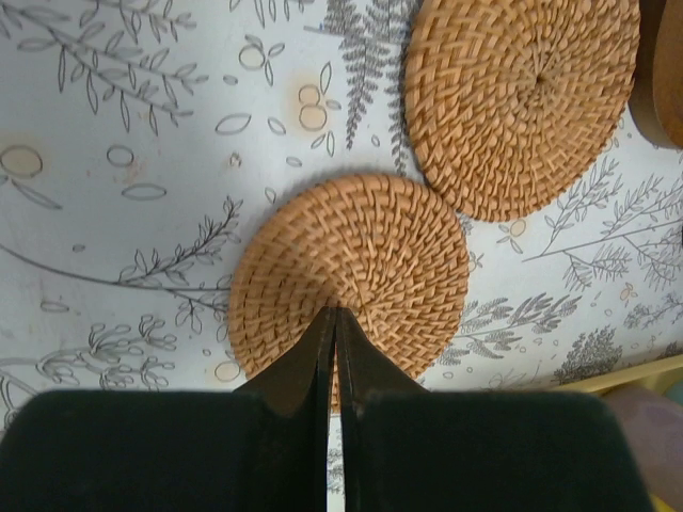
Is the spot at x=451, y=389 out past 32 cm from the camera?
[1] No
[2] Yes
Answer: [1]
Tell me the distance between the camera and the spot at x=109, y=123.
[1] 6 cm
[2] 2 cm
[3] 3 cm
[4] 11 cm
Answer: [4]
Check the photo: how much farther is the spot at x=521, y=286 than the spot at x=81, y=179?
[1] 6 cm
[2] 9 cm
[3] 13 cm
Answer: [2]
Between the spot at x=336, y=443 and the spot at x=193, y=92, which is at greater depth?
[1] the spot at x=193, y=92
[2] the spot at x=336, y=443
Answer: [2]
Depth to the spot at x=492, y=239, please.
[1] 18 cm
[2] 39 cm
Answer: [1]
